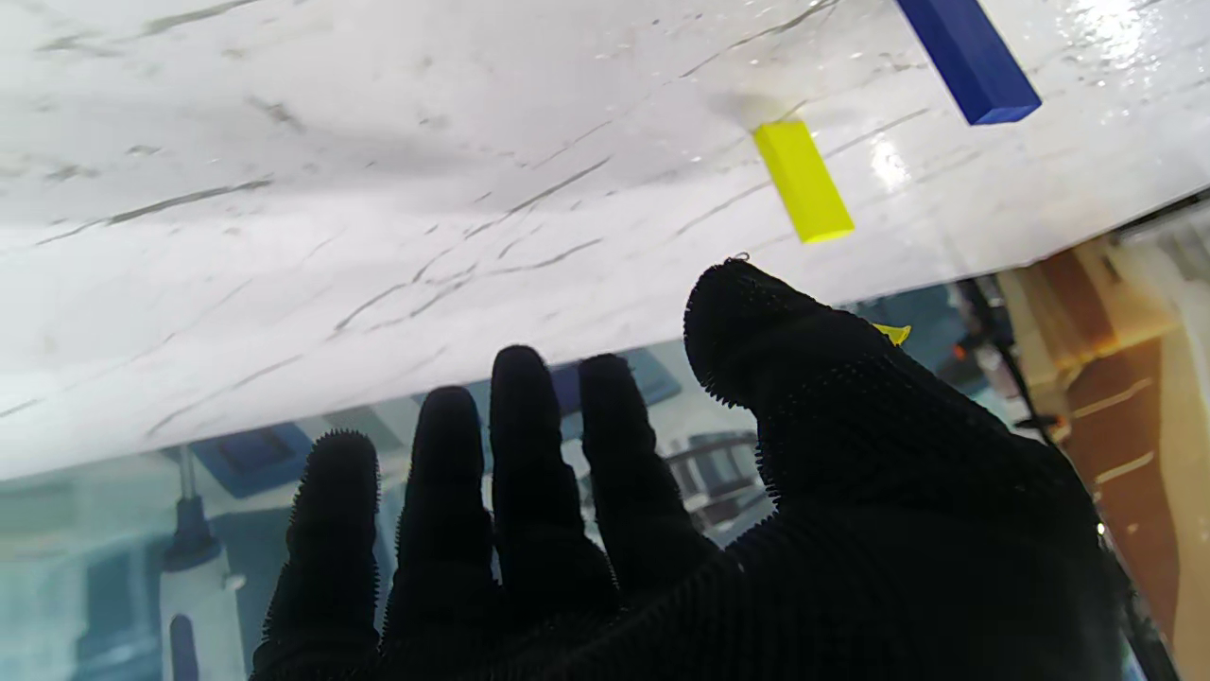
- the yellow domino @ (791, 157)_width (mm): 18
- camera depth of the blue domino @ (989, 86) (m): 0.12
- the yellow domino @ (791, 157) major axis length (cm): 4
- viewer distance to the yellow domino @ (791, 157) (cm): 17
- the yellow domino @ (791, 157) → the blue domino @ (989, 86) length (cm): 6
